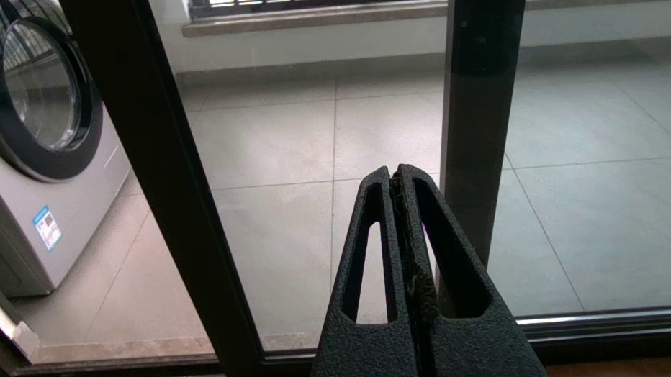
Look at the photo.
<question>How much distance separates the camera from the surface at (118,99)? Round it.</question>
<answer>23 inches.</answer>
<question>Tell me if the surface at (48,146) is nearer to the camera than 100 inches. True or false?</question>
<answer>True.</answer>
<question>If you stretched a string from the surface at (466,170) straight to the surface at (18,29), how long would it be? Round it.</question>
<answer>45 inches.</answer>
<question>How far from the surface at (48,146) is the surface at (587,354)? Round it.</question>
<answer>57 inches.</answer>
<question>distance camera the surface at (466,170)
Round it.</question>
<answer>27 inches.</answer>
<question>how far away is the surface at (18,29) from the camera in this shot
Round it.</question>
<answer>46 inches.</answer>
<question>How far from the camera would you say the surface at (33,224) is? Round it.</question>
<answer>48 inches.</answer>
